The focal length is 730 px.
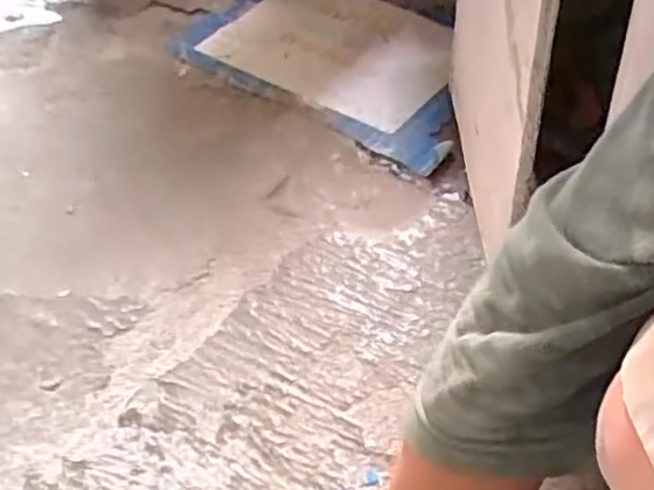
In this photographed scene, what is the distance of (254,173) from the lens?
2.411 feet

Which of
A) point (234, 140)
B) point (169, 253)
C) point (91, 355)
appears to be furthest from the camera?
point (234, 140)

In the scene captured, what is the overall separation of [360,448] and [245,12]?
0.610 metres

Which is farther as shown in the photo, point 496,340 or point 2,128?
point 2,128

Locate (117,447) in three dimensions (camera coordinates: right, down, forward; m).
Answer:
(-0.148, 0.144, 0.536)

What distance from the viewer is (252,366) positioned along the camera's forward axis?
573mm

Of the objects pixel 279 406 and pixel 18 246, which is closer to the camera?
pixel 279 406

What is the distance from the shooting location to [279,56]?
868 millimetres

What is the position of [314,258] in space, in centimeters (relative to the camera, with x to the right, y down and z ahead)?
(-0.9, 1.2, 64.3)

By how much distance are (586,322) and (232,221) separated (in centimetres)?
46.5

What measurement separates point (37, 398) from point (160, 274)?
0.136m

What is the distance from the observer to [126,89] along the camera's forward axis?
85.7cm

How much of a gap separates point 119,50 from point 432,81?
0.383 m

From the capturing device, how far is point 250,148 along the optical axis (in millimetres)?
768

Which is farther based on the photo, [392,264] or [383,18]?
[383,18]

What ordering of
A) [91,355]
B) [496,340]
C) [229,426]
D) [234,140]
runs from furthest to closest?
[234,140] > [91,355] > [229,426] > [496,340]

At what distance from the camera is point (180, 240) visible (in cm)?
66.9

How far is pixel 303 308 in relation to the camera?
0.608 metres

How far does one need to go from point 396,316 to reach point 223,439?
16.6 cm

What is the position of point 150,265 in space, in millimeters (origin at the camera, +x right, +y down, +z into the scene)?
(-151, 17, 646)

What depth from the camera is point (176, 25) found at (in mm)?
941

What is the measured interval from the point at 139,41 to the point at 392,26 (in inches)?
12.29

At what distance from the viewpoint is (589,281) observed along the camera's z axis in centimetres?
25.3
